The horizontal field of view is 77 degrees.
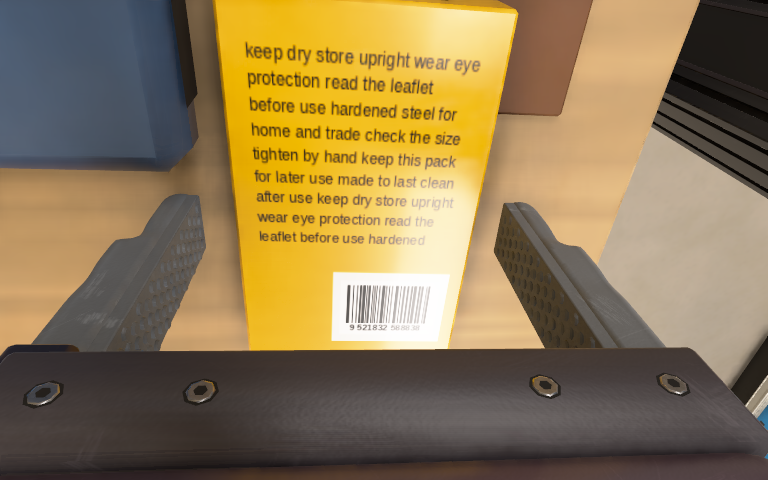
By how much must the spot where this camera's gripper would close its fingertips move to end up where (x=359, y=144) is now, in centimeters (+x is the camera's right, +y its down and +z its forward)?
(0.2, -2.4, -1.8)

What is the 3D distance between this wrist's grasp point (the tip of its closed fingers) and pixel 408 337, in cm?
5.5

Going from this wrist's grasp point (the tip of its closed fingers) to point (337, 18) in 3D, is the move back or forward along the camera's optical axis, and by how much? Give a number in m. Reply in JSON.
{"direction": "back", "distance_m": 0.037}

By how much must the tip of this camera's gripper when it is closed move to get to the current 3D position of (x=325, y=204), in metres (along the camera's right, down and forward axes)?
(-0.009, -0.006, -0.007)

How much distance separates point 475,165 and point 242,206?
75 mm

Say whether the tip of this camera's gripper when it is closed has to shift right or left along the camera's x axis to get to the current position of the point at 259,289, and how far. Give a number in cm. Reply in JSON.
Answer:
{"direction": "left", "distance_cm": 3.5}

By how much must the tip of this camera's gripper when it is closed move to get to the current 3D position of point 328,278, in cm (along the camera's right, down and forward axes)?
(-1.0, 1.9, 0.9)

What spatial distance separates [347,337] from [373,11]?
0.383 feet

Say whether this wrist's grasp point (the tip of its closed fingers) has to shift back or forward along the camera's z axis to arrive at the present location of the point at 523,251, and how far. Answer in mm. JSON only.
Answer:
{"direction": "back", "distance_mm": 18}

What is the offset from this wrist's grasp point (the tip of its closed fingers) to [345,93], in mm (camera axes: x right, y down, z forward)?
(-1, -36, -26)

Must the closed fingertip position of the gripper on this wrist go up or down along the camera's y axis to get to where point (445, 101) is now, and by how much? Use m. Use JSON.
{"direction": "up", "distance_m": 0.035}

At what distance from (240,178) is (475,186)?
74 mm

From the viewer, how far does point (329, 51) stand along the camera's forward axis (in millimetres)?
131

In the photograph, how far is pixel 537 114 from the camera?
0.167 m

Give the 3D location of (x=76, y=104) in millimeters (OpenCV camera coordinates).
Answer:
(-78, -34, 123)

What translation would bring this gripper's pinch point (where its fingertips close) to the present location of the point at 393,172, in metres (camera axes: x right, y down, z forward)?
(0.013, -0.016, -0.012)

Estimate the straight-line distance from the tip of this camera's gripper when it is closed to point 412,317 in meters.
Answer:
0.046

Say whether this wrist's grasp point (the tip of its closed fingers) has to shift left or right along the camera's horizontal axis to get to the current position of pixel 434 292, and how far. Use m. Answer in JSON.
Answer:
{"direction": "right", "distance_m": 0.029}

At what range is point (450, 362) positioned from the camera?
0.076 m

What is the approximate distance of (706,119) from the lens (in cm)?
52.4
